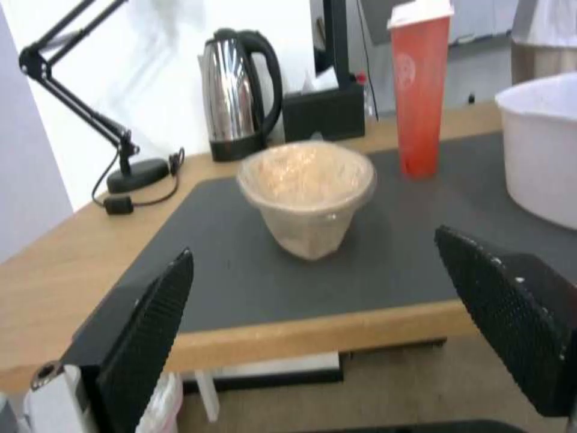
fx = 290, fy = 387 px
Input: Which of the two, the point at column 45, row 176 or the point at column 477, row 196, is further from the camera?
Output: the point at column 45, row 176
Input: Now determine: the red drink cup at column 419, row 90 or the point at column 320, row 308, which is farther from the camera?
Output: the red drink cup at column 419, row 90
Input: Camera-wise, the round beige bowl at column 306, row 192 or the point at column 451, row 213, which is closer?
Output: the point at column 451, row 213
